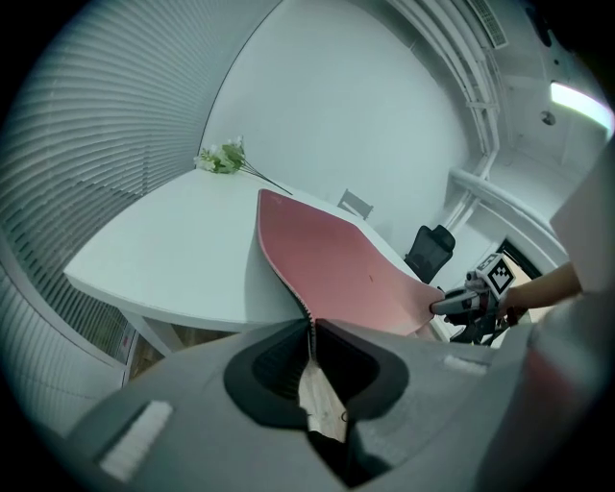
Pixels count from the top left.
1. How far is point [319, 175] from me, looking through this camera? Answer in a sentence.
As far as I can tell, point [319, 175] is 1.42 meters from the camera.
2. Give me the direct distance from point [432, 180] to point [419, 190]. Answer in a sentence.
The real-world distance between point [432, 180] and point [419, 190] is approximately 0.34 meters.
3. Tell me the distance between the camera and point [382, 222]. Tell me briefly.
Point [382, 222] has a depth from the camera of 2.01 meters.
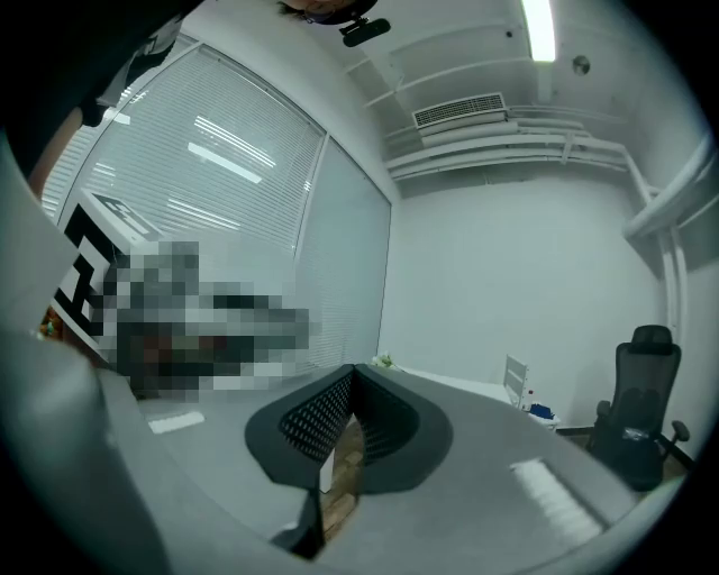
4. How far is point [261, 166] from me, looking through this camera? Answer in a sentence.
As far as I can tell, point [261, 166] is 0.74 meters from the camera.
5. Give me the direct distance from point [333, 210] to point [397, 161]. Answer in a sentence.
The real-world distance between point [333, 210] and point [397, 161] is approximately 1.46 meters.
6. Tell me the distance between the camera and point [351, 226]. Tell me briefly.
Point [351, 226] has a depth from the camera of 1.34 meters.
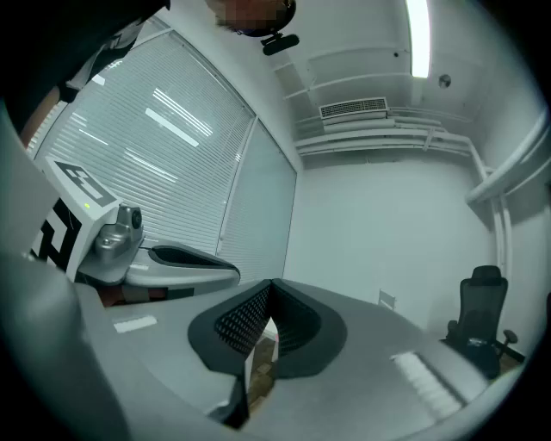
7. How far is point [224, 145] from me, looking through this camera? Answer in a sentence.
As far as I can tell, point [224, 145] is 0.94 meters from the camera.
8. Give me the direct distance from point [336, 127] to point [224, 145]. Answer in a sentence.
The real-world distance between point [336, 127] and point [224, 145] is approximately 1.79 meters.
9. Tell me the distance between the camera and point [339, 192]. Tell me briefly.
Point [339, 192] has a depth from the camera of 2.13 meters.
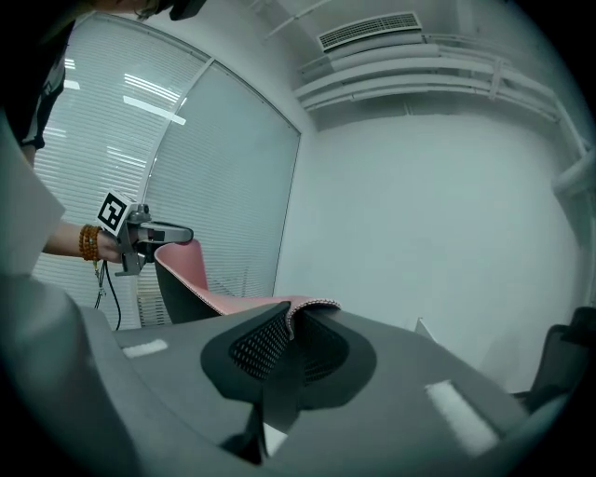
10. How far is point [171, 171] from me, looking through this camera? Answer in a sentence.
As far as I can tell, point [171, 171] is 0.63 meters from the camera.
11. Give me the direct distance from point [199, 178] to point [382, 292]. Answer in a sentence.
The real-world distance between point [199, 178] and point [382, 292] is approximately 1.67 meters.
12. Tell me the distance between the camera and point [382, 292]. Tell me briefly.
Point [382, 292] has a depth from the camera of 1.10 meters.
